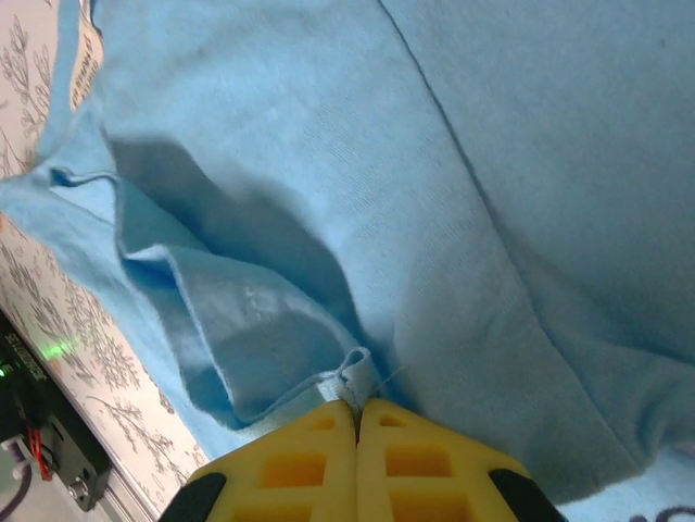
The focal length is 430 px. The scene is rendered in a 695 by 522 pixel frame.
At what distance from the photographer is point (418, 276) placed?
0.290ft

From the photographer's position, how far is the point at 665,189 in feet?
0.241

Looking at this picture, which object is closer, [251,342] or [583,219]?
[583,219]

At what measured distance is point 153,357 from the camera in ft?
0.595

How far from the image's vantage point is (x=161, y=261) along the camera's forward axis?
0.374ft

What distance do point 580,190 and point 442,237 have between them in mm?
26

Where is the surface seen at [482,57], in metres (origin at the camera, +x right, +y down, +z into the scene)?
(0.025, -0.039, 0.080)

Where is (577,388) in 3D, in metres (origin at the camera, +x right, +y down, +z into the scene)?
(0.043, 0.024, 0.079)

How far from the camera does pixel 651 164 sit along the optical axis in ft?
0.244

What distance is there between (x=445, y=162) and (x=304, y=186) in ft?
0.113

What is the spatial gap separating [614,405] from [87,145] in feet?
0.606

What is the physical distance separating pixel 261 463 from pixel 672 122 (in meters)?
0.090

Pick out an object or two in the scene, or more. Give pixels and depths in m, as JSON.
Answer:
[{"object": "t-shirt", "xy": [436, 163], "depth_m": 0.083}, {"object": "blue hem", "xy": [356, 375], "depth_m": 0.090}]

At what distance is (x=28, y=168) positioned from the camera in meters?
0.214

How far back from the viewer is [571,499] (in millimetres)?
83

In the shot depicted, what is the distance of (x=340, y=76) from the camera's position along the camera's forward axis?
88 mm
